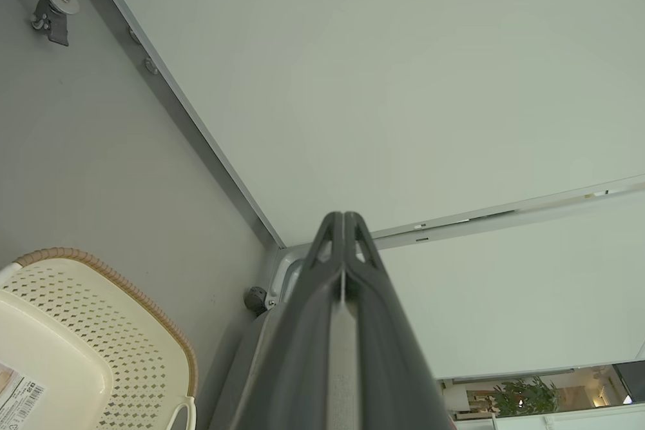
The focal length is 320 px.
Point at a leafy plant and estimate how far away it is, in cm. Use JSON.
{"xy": [524, 395], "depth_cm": 421.8}
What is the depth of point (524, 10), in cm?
52.6
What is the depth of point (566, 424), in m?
3.214
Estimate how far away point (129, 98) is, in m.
0.626
